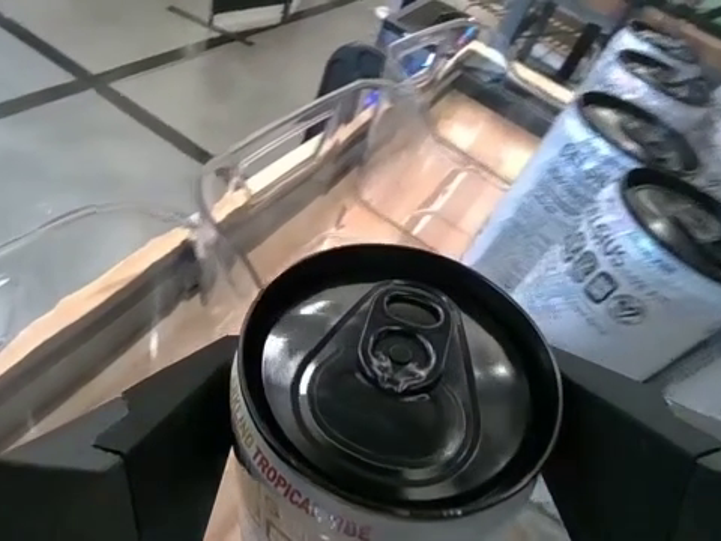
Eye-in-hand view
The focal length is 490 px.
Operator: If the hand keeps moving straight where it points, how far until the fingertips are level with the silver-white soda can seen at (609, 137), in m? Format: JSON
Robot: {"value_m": 0.091}
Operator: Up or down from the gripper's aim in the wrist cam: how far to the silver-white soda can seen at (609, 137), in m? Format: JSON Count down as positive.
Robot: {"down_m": -0.042}
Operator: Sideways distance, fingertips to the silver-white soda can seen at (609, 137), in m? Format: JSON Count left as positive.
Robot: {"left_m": -0.090}
